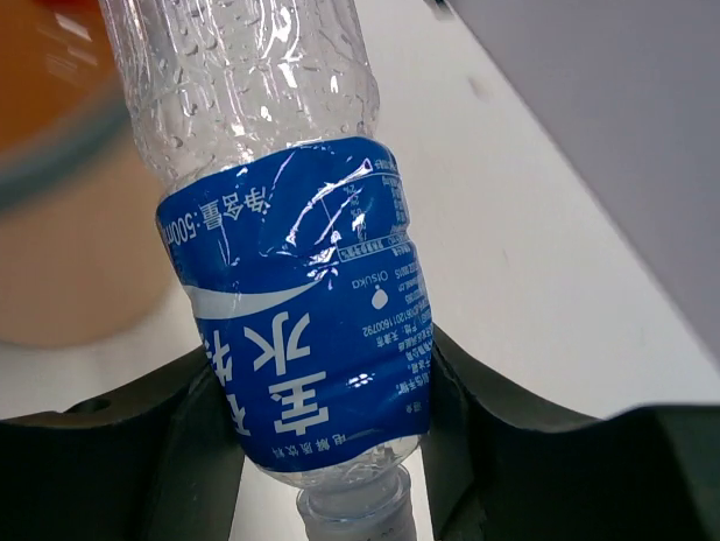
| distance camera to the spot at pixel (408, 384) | 4 in. |
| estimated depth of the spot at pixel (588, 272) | 21 in. |
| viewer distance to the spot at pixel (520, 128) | 24 in. |
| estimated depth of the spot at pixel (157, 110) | 4 in. |
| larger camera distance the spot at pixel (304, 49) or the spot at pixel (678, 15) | The spot at pixel (678, 15). |
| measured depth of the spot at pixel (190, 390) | 3 in. |
